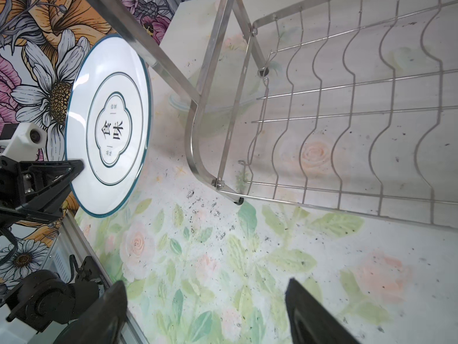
(1) Figure out the three-component gripper-frame offset to the held plate near (109, 123). Use mm. A rough figure will do.
Solution: left: 124 mm, up: 32 mm, forward: 185 mm
